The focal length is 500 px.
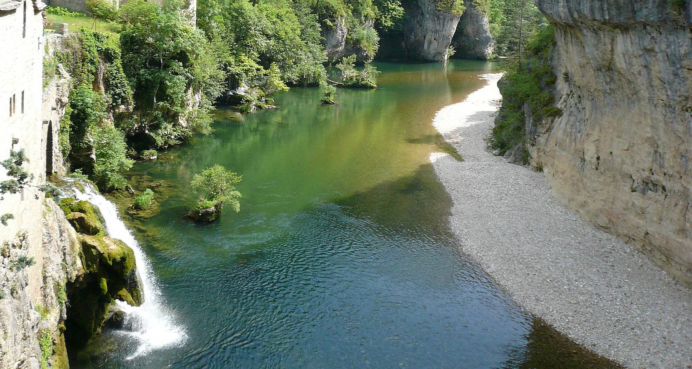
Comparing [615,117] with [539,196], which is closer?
[615,117]

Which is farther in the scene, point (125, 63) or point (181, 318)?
point (125, 63)

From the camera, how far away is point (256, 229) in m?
22.1

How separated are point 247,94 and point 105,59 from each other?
19799mm

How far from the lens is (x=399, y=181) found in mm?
28859

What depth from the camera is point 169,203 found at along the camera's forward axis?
23.5m

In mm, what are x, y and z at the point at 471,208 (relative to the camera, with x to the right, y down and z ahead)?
(6254, 1183, 25078)

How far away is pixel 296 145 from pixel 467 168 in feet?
39.5

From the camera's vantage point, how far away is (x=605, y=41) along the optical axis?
1875 centimetres

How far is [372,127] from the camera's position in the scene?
41.3 meters

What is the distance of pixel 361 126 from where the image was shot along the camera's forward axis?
41.6 m

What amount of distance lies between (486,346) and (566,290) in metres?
4.39

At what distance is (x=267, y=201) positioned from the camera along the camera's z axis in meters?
25.1

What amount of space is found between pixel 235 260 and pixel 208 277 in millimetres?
1494

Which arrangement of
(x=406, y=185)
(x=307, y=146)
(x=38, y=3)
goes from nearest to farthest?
(x=38, y=3) < (x=406, y=185) < (x=307, y=146)

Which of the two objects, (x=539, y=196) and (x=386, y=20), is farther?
(x=386, y=20)

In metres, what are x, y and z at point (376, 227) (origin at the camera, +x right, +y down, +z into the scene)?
(1.38, 1.98, 23.12)

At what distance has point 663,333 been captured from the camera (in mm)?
15578

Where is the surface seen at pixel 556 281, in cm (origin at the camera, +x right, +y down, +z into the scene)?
(775, 360, 1853)

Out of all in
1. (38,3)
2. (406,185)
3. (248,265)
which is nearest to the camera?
(38,3)

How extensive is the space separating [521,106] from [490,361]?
2081 cm

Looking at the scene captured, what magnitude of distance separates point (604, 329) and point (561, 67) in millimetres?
15042

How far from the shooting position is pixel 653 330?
15.8 metres
